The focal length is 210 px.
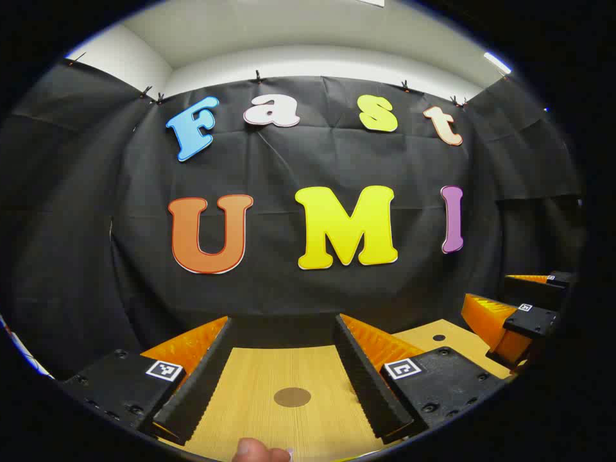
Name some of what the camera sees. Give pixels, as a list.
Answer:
- wooden desktop (263,424)

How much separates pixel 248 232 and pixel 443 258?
0.767 metres

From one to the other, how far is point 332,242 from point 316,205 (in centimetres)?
15.0

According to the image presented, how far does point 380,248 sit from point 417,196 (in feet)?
0.880

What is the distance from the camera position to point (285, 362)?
1.701ft

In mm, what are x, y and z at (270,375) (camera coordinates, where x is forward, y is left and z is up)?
(444, 94, -467)

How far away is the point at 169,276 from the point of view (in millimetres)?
633

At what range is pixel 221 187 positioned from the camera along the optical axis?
2.275 feet

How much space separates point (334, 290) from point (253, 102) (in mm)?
929

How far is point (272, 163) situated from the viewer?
699 millimetres

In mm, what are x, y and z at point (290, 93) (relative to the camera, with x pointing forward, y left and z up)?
(734, 57, 709)

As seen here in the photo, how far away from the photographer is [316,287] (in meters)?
0.683

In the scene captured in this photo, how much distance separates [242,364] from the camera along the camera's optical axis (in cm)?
48.7

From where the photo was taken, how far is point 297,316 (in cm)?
68.3

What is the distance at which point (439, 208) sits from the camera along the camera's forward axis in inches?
27.15
